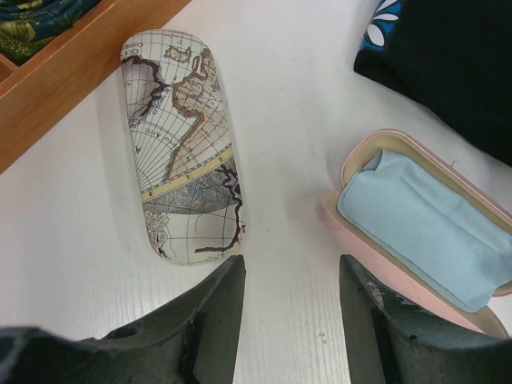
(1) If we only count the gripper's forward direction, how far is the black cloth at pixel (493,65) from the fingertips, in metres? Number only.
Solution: 0.207
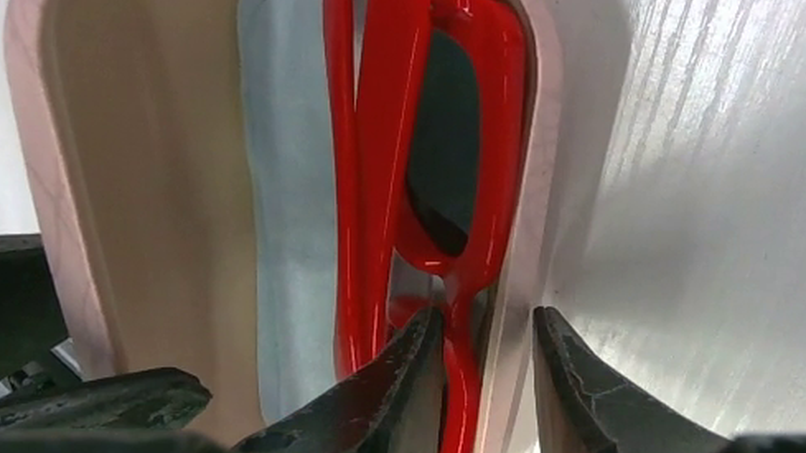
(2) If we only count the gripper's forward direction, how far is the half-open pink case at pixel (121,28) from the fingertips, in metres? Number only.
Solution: 0.011
